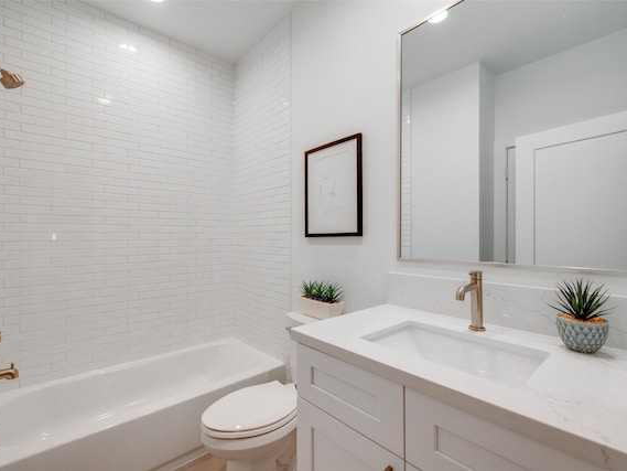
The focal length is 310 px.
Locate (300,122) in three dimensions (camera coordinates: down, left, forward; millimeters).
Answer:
(-761, 94, 2082)

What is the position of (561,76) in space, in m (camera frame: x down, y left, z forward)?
(-0.53, -0.82, 1.05)

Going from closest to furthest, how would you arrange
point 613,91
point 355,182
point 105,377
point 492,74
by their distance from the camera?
1. point 613,91
2. point 492,74
3. point 355,182
4. point 105,377

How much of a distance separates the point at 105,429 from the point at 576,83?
239 cm

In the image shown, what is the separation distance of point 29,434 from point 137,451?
0.71 meters

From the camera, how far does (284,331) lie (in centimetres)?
221

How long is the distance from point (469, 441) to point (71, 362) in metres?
2.33

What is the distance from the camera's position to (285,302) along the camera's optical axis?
2.20m

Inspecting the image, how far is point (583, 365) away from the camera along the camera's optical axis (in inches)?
32.6

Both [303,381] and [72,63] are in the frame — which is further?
[72,63]

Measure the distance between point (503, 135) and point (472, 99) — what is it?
0.21m

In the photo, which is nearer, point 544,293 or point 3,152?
point 544,293

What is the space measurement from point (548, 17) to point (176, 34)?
7.79 ft

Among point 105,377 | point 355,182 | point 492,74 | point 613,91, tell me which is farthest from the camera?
point 105,377

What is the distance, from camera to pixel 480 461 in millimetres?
652

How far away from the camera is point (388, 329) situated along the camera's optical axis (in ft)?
3.79

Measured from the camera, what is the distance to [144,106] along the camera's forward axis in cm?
225

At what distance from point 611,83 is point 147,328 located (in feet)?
9.04

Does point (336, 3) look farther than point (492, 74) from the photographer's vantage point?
Yes

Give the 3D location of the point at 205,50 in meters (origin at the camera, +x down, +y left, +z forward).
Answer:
(-1.54, 0.91, 2.53)

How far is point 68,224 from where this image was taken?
1940 millimetres

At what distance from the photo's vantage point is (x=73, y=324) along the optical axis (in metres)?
1.96

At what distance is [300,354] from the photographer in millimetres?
1085
